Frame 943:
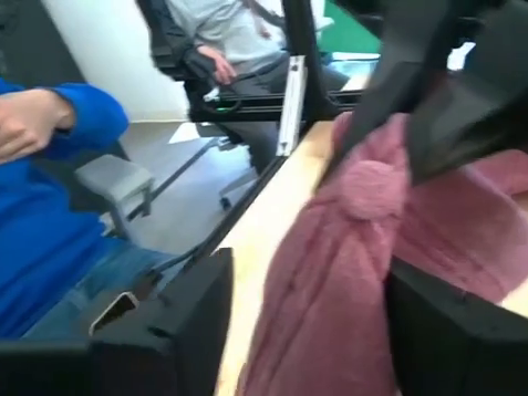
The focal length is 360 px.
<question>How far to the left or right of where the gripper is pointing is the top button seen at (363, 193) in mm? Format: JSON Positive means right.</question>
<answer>{"right_mm": 14}</answer>
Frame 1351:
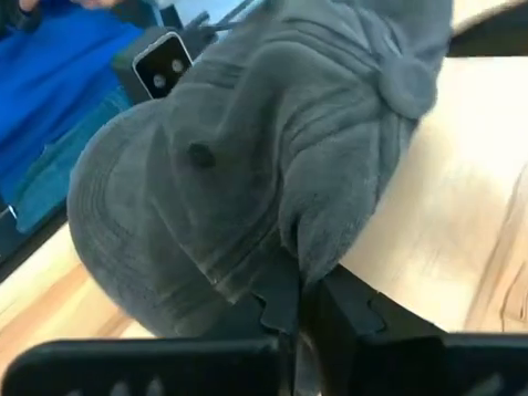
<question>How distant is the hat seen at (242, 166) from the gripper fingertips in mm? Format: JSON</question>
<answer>{"result_mm": 34}</answer>
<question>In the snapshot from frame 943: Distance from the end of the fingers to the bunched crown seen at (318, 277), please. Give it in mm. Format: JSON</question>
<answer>{"result_mm": 19}</answer>
